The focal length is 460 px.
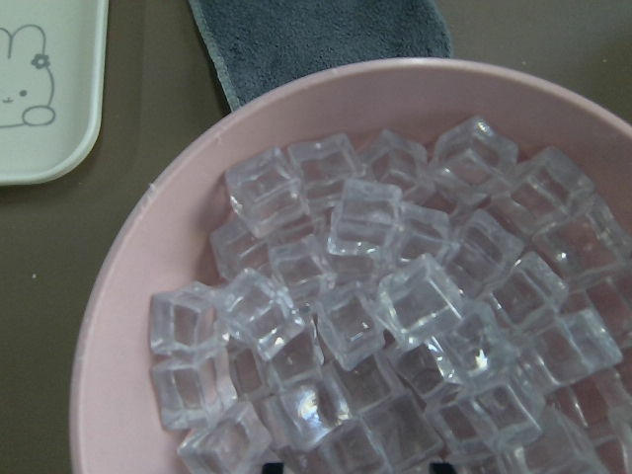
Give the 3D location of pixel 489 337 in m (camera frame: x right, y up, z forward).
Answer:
(0.062, -0.037, 0.165)

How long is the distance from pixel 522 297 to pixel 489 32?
0.164 meters

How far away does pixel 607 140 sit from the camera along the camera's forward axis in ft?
0.489

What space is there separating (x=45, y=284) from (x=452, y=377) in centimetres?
20.2

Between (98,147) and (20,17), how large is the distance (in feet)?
0.319

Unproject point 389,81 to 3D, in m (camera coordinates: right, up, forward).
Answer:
(0.024, 0.051, 0.152)

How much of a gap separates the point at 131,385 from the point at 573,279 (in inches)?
6.21

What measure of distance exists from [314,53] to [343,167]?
99 millimetres

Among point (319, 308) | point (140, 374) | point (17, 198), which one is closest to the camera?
point (140, 374)

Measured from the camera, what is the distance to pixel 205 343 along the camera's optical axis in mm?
164

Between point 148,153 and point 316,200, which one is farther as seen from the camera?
point 148,153

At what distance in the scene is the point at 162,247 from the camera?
0.151m

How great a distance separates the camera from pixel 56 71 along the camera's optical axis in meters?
0.256

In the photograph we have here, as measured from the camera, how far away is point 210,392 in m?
0.164

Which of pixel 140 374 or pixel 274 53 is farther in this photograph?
pixel 274 53

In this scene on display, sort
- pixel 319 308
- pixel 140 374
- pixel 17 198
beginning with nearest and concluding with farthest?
pixel 140 374
pixel 319 308
pixel 17 198

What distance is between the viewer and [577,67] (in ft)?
0.821

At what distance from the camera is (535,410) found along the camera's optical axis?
6.26 inches

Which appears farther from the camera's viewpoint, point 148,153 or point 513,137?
point 148,153

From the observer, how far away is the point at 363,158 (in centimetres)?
17.9

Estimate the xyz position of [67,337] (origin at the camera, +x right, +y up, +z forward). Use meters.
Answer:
(-0.125, -0.051, 0.228)

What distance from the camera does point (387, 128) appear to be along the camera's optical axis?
0.175 metres

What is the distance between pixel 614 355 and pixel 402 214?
0.085m
